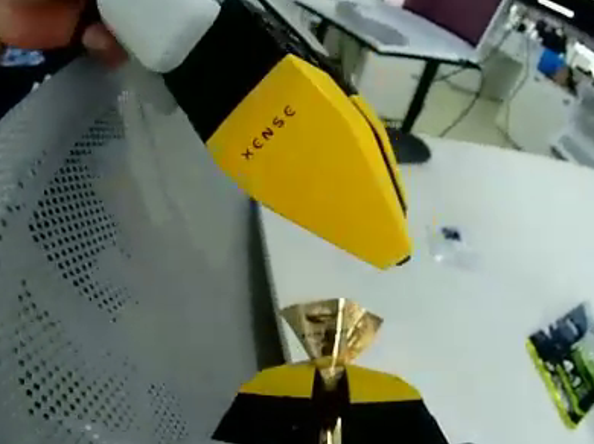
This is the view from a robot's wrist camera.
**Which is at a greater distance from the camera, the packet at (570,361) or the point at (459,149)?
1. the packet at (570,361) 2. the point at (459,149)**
2. the point at (459,149)

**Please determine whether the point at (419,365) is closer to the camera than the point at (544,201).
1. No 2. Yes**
2. Yes

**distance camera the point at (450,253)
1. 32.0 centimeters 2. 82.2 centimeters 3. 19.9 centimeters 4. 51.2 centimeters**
1. 32.0 centimeters

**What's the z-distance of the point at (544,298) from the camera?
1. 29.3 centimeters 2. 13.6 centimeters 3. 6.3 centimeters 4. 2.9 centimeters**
1. 29.3 centimeters

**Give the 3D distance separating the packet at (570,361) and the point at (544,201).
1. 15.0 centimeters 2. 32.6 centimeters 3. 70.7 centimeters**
2. 32.6 centimeters

